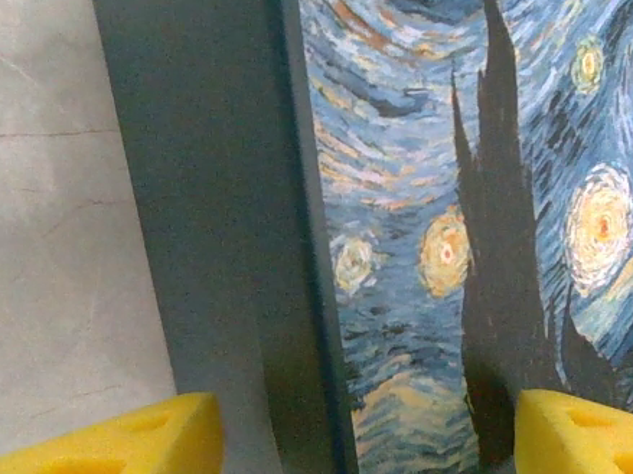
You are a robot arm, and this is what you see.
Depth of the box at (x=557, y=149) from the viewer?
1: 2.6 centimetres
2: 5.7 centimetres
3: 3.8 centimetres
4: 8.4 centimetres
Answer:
4
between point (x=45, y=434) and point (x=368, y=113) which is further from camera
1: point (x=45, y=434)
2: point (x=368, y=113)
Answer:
1
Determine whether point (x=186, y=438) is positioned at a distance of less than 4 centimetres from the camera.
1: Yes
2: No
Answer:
2
